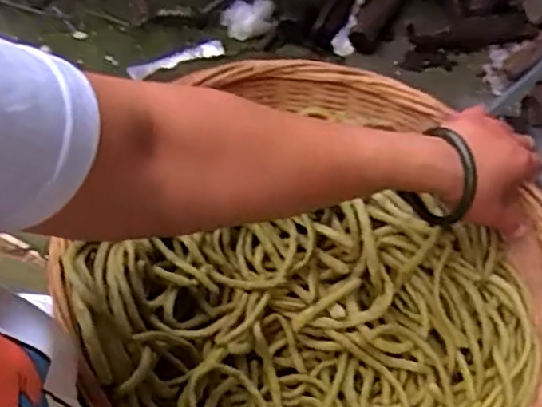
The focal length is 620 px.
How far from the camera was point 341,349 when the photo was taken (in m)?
0.527

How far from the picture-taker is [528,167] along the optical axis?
0.494 meters

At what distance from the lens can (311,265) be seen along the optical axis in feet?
1.759

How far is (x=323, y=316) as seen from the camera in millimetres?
524

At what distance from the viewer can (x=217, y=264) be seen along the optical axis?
0.534 metres

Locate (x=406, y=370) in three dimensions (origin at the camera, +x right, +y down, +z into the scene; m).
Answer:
(0.120, 0.149, 0.531)

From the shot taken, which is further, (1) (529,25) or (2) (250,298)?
(1) (529,25)

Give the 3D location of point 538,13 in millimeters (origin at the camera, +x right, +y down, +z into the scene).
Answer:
(822, -570, 2003)

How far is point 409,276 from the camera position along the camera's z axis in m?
0.546

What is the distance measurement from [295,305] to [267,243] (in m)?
0.060

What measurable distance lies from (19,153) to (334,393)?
1.151 ft

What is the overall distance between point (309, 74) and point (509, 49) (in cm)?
163.7

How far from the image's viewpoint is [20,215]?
280 millimetres

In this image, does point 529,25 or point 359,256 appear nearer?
point 359,256

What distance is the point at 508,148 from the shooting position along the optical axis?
488 mm

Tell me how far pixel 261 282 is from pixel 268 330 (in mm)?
45

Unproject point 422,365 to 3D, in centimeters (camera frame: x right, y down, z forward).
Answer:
(13.2, 14.2, 52.2)

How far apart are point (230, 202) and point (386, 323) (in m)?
0.220

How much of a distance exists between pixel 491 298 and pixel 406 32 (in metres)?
1.720

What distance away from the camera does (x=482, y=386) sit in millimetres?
505
